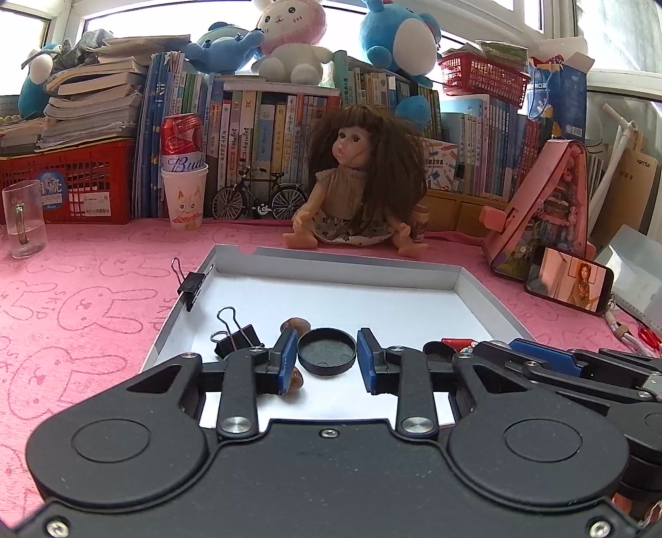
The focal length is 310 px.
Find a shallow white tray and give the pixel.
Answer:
[331, 269]

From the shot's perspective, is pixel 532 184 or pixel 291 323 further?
pixel 532 184

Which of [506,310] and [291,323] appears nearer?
[291,323]

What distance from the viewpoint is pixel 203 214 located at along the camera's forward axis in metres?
0.52

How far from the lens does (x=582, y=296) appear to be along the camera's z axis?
366 mm

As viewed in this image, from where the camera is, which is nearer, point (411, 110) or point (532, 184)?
point (532, 184)

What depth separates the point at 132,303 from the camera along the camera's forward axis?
258 millimetres

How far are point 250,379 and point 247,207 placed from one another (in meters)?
0.47

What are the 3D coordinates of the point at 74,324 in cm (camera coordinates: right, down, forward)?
(-23.3, 5.8, 20.7)

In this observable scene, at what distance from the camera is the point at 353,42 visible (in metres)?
0.55

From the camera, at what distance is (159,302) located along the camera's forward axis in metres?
0.27

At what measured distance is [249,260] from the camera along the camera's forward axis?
0.34m

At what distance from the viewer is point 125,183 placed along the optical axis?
17.31 inches

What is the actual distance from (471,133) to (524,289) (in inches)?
13.39

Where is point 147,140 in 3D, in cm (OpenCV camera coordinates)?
(-31.1, -20.7, 43.3)

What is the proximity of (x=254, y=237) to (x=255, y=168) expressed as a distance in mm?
148

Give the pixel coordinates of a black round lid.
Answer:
(326, 351)

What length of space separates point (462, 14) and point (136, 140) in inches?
32.31

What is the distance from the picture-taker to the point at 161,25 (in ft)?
1.66
